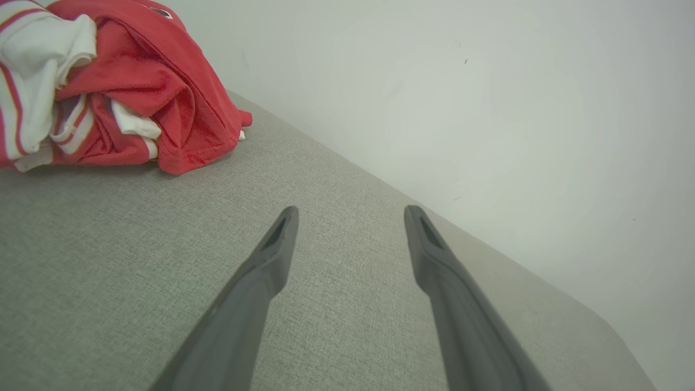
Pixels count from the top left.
[request] If I drew a straight line from the spot at pixel [417, 359] to the spot at pixel [488, 220], how long would it be?
Options: 537 mm | 1123 mm | 2345 mm
[reply] 537 mm
[request] If I drew a straight line from the spot at pixel [143, 351] to the spot at pixel [402, 126], how long would it be?
Options: 321 mm | 1004 mm | 568 mm
[reply] 568 mm
[request] If I drew a straight line from the spot at pixel [626, 271] to the spot at pixel [195, 156], how long would it be?
Options: 1026 mm | 1625 mm
[reply] 1026 mm
[request] Let me know the depth of the spot at pixel [626, 271].
Options: 340 mm | 677 mm
[reply] 677 mm
[request] Compared with the spot at pixel [143, 351], is the spot at pixel [488, 220] closer to the camera?
Options: No | Yes
[reply] No
[request] When you look at this photo, can you tell me which of the two, the spot at pixel [402, 126] or the spot at pixel [417, 359], is positioned farther away from the camera that took it?
Options: the spot at pixel [402, 126] | the spot at pixel [417, 359]
[reply] the spot at pixel [402, 126]
[request] Which is the more distant of the spot at pixel [195, 156] and the spot at pixel [483, 18]?
Options: the spot at pixel [195, 156] | the spot at pixel [483, 18]
[reply] the spot at pixel [483, 18]
